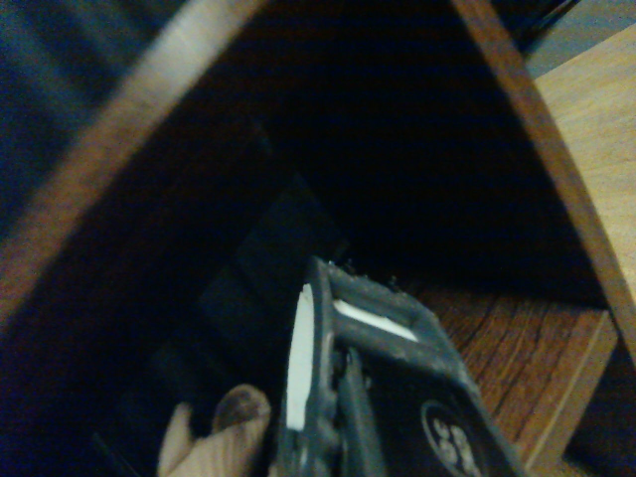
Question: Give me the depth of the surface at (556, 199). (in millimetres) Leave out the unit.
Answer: 97

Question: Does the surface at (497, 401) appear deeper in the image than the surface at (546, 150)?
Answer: yes

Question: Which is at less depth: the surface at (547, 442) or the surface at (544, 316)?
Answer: surface at (547, 442)

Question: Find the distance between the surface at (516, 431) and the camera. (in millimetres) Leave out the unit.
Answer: 102

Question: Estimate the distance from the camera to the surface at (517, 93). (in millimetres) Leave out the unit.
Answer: 89

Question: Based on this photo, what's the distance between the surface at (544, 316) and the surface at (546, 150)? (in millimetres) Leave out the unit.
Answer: 75

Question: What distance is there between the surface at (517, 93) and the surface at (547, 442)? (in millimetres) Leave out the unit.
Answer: 113

